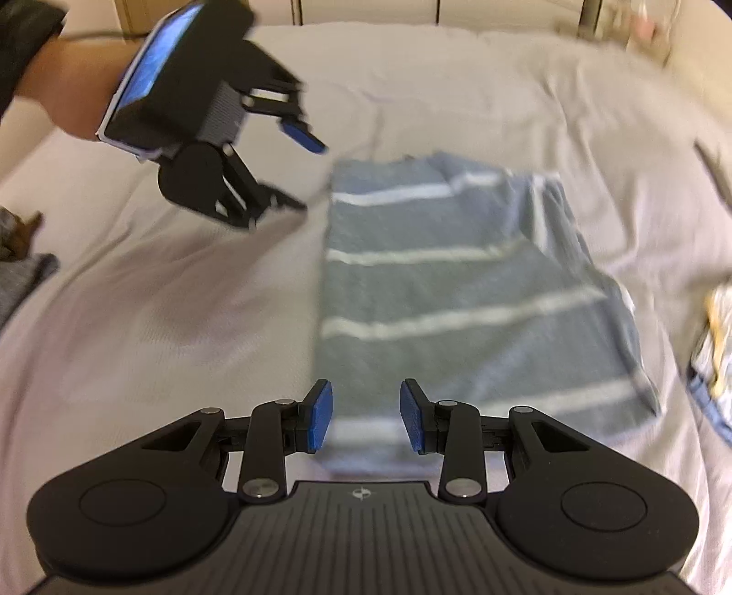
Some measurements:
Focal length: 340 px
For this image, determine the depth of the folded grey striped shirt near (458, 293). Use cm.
22.9
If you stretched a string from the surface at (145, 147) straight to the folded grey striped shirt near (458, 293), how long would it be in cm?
21.5
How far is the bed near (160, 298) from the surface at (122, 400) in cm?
9.4
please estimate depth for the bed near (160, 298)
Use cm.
25.5
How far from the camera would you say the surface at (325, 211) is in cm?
27.9
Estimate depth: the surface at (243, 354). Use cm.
22.5
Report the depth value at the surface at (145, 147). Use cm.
13.6
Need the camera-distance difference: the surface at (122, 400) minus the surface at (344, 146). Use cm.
-13.0
